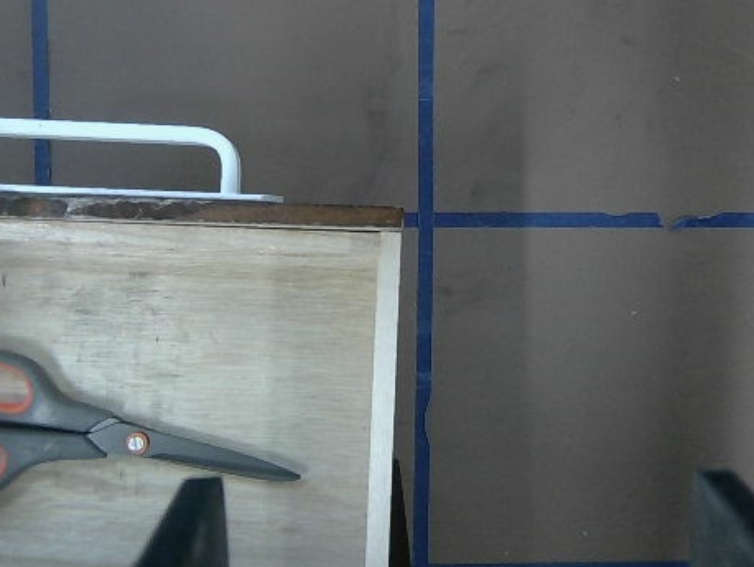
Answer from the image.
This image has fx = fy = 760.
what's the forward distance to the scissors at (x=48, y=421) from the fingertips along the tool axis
0.205 meters
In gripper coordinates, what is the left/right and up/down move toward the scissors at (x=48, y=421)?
0.181 meters to the left, then 0.064 meters down
